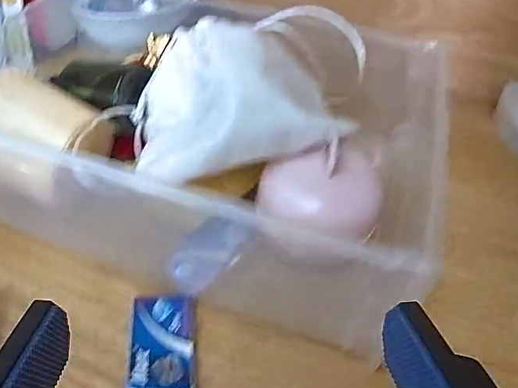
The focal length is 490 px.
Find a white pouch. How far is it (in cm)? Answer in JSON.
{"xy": [228, 97], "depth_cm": 21.6}
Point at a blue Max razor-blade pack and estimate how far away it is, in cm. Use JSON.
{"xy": [162, 324], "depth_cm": 20.7}
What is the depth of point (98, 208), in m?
0.197
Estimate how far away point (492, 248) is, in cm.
24.9
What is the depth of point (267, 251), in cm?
17.4
